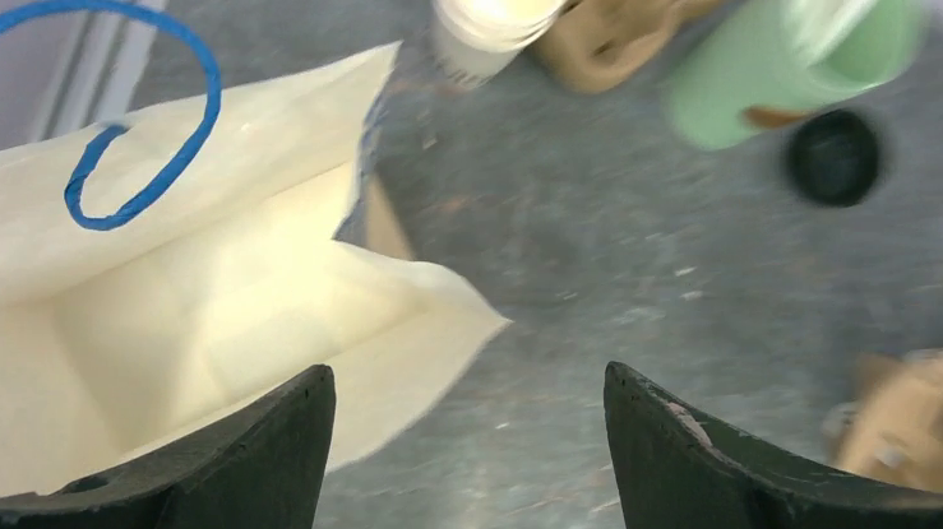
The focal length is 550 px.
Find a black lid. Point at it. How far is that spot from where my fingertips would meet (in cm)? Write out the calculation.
Where the fingertips would meet: at (467, 376), depth ≈ 14.9 cm
Black lid: at (832, 156), depth ≈ 53.7 cm
Ahead = object depth - fingertip depth = 53.7 - 14.9 = 38.8 cm
Right of the fingertips ≈ 35.3 cm
Down from the fingertips ≈ -16.8 cm
Straight-line distance = √(ahead² + right² + down²) = √(38.8² + 35.3² + (-16.8)²) = 55.1 cm
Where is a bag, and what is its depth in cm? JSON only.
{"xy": [110, 337], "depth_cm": 43.0}
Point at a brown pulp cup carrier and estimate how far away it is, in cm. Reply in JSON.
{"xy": [606, 37], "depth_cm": 47.0}
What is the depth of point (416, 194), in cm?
47.6
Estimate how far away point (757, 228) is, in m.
0.543
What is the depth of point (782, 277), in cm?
55.0
